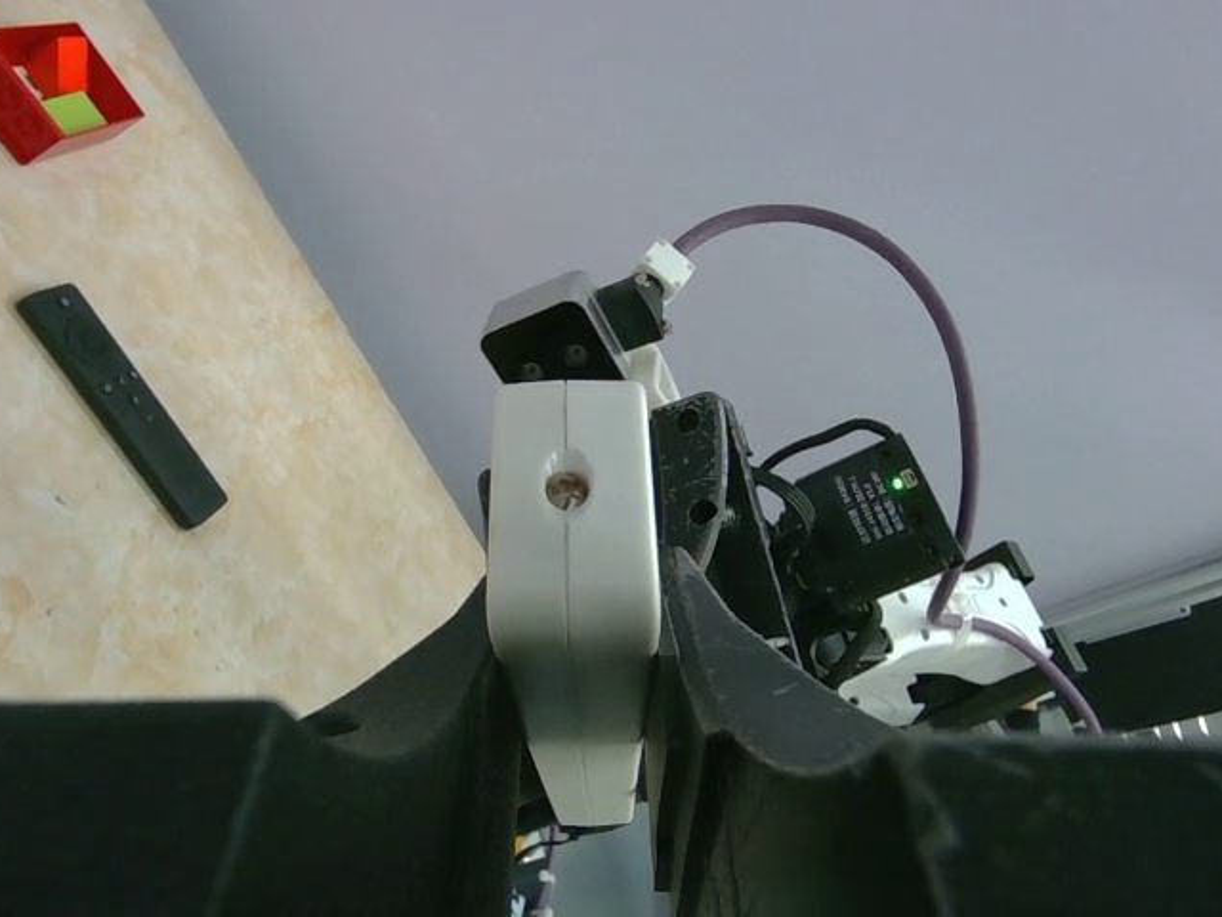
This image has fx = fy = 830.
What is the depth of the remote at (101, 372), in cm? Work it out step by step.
Physical size ≈ 15.0 cm
Opposite edges: (41, 291), (209, 516)
Size in the image = √((209 - 41)² + (516 - 291)²) = 281 px
Distance from the camera = focal length × physical size / size in the image = 830 × 15.0 / 281 = 44.3 cm
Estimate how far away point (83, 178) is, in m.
0.52
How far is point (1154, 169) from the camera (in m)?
0.69
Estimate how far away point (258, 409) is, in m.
0.59
